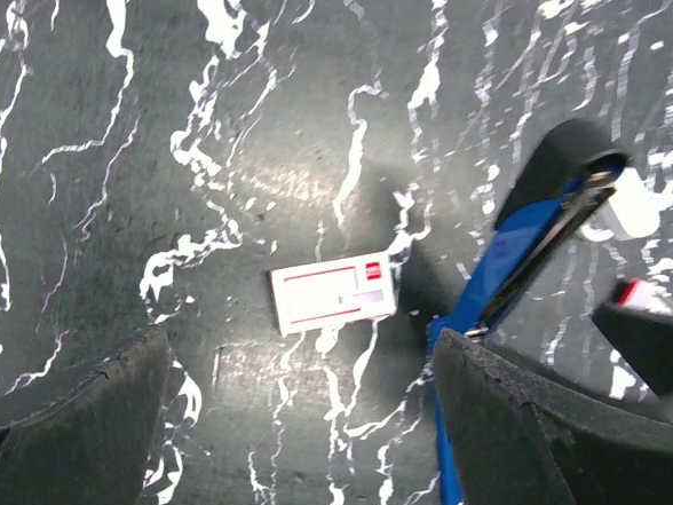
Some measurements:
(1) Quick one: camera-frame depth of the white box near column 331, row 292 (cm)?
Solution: 28.2
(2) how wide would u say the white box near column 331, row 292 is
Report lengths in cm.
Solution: 3.6
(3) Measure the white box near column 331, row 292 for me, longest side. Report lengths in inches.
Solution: 2.8
